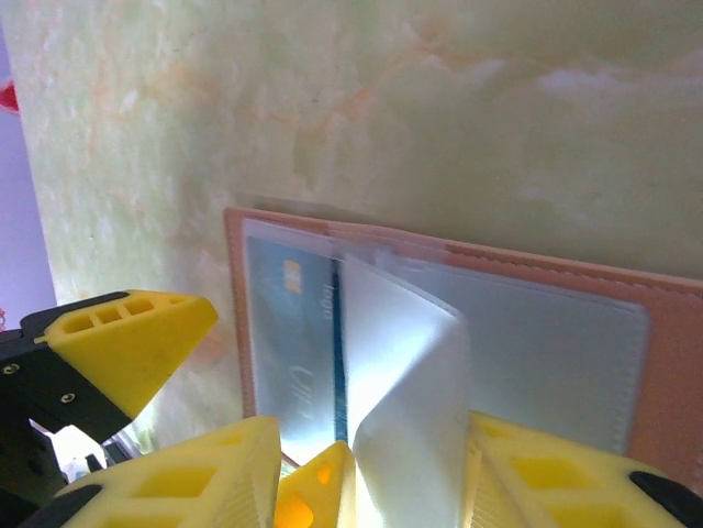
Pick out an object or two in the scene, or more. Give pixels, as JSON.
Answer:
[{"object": "raised clear leaf", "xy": [406, 364]}]

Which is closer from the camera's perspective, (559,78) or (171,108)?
(559,78)

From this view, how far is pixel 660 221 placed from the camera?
0.256 ft

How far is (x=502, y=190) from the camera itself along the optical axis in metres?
0.098

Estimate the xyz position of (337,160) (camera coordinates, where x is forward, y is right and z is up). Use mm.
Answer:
(133, -5, 32)

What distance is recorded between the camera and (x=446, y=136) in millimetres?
105

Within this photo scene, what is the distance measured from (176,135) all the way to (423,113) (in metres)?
0.143

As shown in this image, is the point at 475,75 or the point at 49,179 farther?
the point at 49,179

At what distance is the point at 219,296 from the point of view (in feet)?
0.669

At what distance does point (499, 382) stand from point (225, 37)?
0.154 meters

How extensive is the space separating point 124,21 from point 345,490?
0.245m

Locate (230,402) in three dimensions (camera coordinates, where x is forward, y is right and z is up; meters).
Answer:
(0.219, -0.064, -0.070)

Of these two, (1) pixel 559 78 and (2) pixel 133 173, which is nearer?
(1) pixel 559 78

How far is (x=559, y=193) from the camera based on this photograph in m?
0.089

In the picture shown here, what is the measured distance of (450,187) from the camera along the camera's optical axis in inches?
4.21

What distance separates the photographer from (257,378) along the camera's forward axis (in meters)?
0.184

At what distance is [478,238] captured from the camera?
0.342 ft

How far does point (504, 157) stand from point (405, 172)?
0.028m
